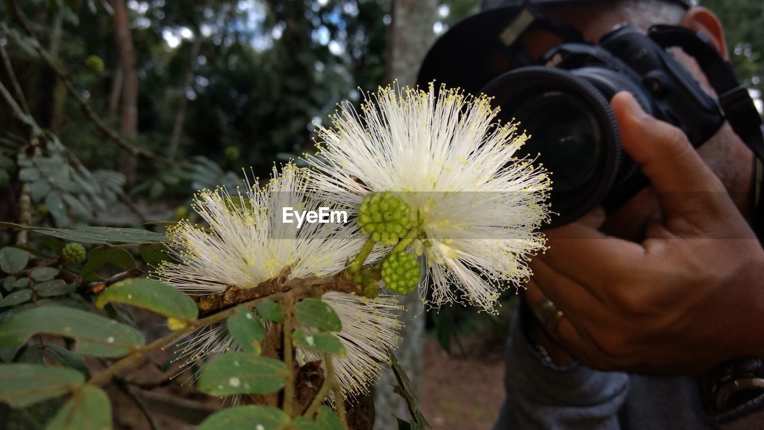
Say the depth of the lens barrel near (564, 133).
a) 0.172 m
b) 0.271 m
b)
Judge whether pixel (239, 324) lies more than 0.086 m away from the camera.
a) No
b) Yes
b)
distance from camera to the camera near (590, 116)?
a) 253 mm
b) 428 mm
a)
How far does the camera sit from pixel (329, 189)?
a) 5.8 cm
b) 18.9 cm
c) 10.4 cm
b)
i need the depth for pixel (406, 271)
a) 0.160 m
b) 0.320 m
a)
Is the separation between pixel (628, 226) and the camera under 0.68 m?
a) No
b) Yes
b)
